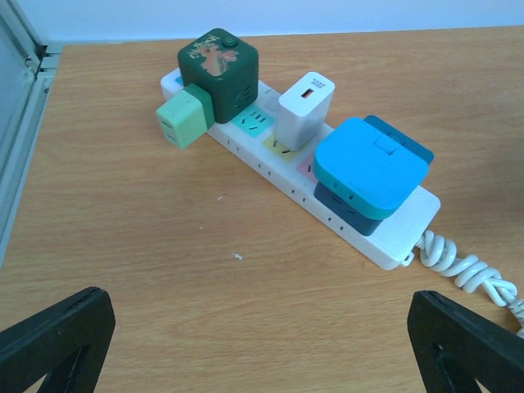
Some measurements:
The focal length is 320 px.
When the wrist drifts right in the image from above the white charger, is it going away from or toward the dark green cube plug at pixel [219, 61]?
away from
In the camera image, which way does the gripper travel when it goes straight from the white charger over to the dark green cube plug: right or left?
left
